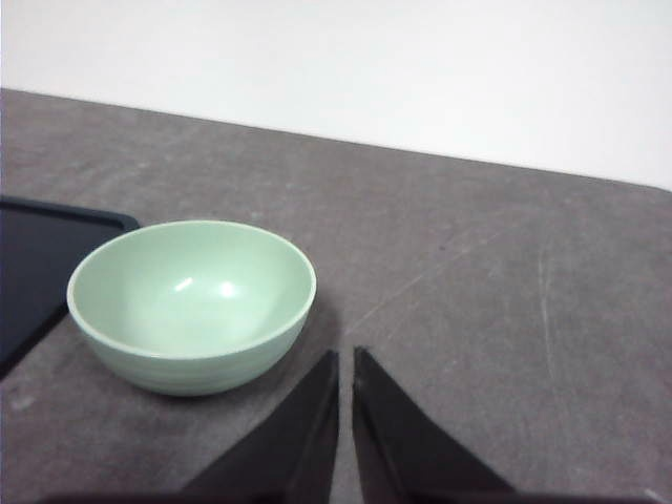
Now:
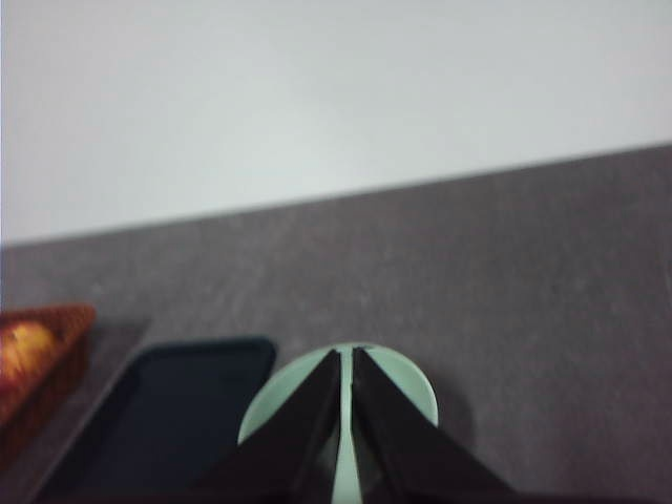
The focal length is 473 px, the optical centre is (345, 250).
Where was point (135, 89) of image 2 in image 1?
out of view
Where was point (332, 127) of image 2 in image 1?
[266, 50]
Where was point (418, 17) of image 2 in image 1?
out of view
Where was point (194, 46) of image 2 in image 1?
out of view
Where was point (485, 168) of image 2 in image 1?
[402, 145]
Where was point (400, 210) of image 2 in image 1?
[312, 155]
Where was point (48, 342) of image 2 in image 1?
out of view
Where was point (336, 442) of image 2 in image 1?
on the gripper
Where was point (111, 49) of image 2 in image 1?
out of view
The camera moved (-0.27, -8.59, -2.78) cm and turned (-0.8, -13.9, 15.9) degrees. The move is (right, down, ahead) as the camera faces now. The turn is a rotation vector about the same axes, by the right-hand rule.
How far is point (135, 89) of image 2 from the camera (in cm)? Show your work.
In image 1: out of view, so can't triangulate
Estimated depth ≈ 70.6 cm
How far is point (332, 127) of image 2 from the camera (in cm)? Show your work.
In image 1: (266, 50)
Lens distortion: small
With the camera's turn undone = (266, 50) rotated by (0.8, 13.9, -15.9) degrees = (328, 60)
Disparity in y = 60 - 127 = -67 px
Pixels from centre = 60 - 250 = -190 px
Depth = (focal length · move down - pixels from centre · move ahead) / disparity = (473 · (-8.59) - (-190) · (-2.78)) / (-67) = (-4063.07 - 528.2) / (-67) = -4591.27 / (-67) = 68.5 cm
